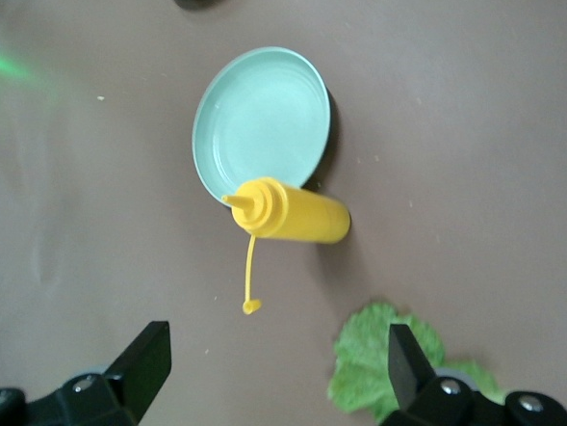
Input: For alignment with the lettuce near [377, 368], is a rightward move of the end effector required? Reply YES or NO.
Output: YES.
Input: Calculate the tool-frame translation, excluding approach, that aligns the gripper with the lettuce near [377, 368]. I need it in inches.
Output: It's 3.1 inches to the right and 4.9 inches down.
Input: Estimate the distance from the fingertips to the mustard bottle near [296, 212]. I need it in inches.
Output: Looks like 5.5 inches.
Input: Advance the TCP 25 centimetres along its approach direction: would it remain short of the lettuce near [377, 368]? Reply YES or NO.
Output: NO.
